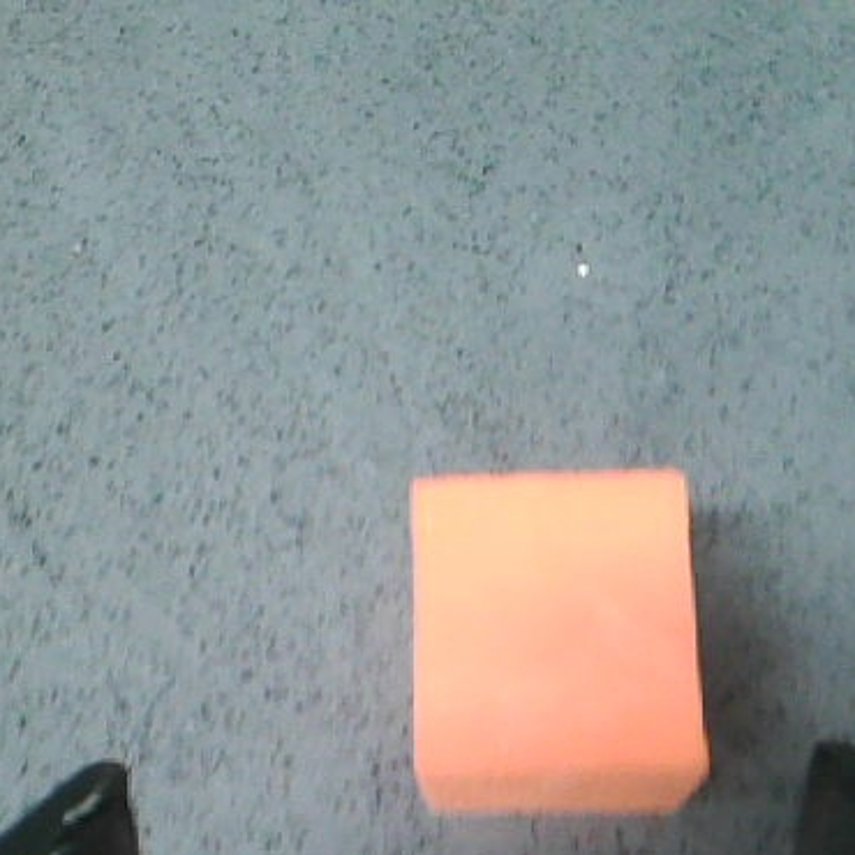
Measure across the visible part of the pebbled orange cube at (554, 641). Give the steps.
True span ≈ 5.7 cm
Edge pixels: (415, 643), (697, 640)
Span in pixels = √((697 − 415)² + (643 − 640)²) = 282 px
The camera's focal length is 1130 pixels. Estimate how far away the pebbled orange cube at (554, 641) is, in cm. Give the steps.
Distance = focal length × true span ÷ span in pixels = 1130 × 5.7 ÷ 282 = 22.8 cm
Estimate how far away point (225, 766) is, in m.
0.28
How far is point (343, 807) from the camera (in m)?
0.28
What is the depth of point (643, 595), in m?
0.23
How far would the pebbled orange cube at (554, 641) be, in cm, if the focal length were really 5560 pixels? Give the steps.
Distance = focal length × true span ÷ span in pixels = 5560 × 5.7 ÷ 282 = 112.4 cm
